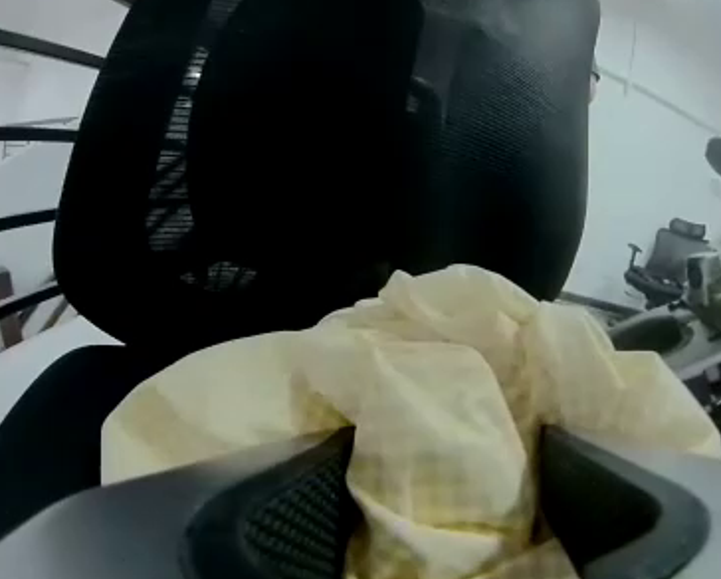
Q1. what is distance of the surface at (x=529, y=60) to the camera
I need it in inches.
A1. The camera is 9.2 in from the surface at (x=529, y=60).

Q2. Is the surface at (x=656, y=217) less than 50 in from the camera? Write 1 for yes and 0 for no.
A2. 0

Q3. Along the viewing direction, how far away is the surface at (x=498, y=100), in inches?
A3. Roughly 9.0 in from the viewpoint.

